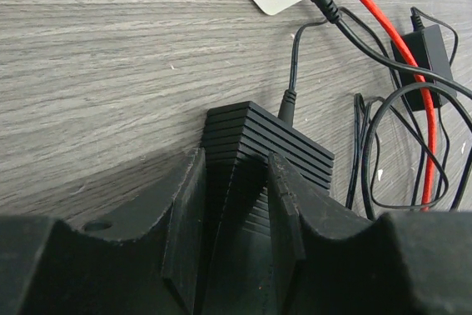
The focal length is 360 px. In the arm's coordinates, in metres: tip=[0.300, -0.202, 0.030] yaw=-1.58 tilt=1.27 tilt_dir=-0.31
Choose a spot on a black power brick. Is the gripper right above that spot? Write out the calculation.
Black power brick: pixel (424, 39)
Spot straight below the gripper: (236, 160)
Gap right in the image ≈ 0.211 m
Gap up in the image ≈ 0.127 m
Image right, in the arm's axes = (cos(yaw), sin(yaw)) = (cos(-1.58), sin(-1.58)) = (-0.009, -1.000)
Image up, in the arm's axes = (-sin(yaw), cos(yaw)) = (1.000, -0.009)
Move = gap right · image right + gap up · image up = 0.211 · (-0.009, -1.000) + 0.127 · (1.000, -0.009) = (0.125, -0.212) m
Target = tip + move = (0.300, -0.202) + (0.125, -0.212) = (0.425, -0.414) m
Length of the move = √(0.125² + (-0.212)²) = 0.246 m
Lined up (within 0.02 m)? 0.246 ≥ 0.02, so no
